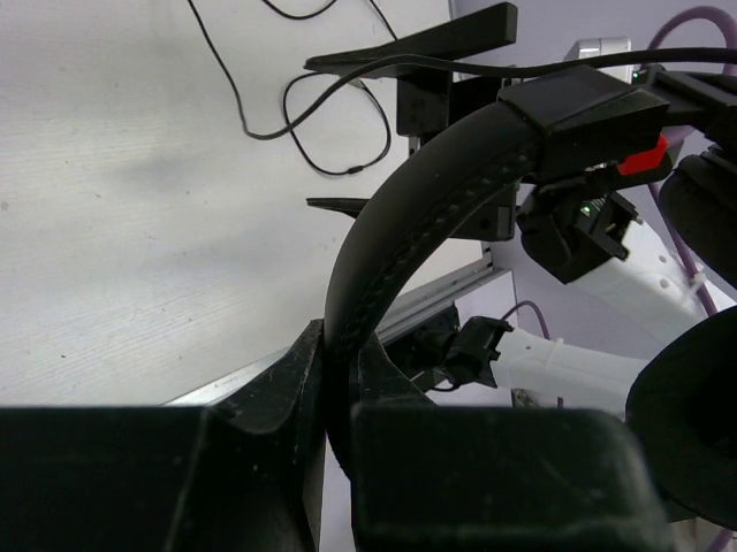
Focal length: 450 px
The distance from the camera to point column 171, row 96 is 16.8 inches.
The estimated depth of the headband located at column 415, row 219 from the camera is 3.7 inches.
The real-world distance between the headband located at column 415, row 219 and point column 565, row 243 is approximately 12.0 inches.
